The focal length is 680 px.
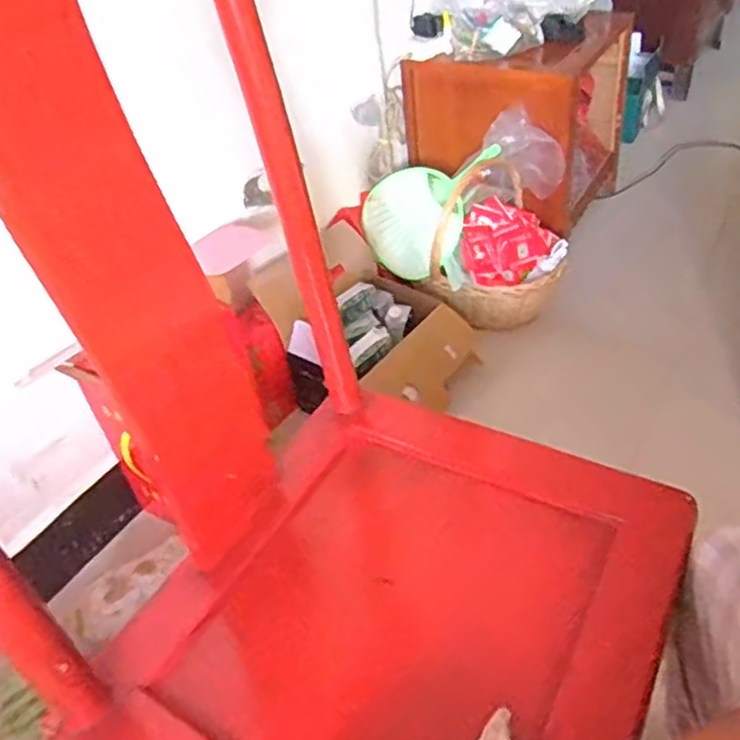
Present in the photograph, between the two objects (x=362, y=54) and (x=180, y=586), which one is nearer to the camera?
(x=180, y=586)

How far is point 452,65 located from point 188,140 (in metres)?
0.649

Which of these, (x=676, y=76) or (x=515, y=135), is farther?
(x=676, y=76)

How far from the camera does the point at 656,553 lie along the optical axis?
612mm

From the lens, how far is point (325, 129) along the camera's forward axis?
143.8 centimetres

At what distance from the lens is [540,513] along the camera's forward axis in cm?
65.6

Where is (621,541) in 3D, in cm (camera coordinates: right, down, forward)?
(23.3, 15.6, 62.5)

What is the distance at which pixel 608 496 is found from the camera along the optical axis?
638 millimetres

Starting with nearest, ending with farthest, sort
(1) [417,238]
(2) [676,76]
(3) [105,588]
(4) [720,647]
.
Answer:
(4) [720,647]
(3) [105,588]
(1) [417,238]
(2) [676,76]

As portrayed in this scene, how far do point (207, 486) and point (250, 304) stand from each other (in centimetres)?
60.3

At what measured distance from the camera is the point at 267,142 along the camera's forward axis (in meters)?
0.589

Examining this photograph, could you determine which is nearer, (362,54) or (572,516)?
(572,516)

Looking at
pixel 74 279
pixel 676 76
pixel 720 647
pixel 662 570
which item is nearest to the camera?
pixel 74 279

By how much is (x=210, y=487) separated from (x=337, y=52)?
1064 millimetres

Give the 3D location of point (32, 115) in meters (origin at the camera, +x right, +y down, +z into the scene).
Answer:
(-0.213, -0.164, 0.444)

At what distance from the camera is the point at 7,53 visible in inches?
16.56

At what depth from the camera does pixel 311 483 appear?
736 millimetres

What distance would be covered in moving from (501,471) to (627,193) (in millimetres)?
1494

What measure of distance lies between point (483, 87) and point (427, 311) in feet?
1.717

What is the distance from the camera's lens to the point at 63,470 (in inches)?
45.39

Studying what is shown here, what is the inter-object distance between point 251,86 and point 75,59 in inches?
5.75

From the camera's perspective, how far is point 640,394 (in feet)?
4.192

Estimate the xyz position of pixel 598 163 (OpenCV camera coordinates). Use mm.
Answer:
(629, -568, 1754)
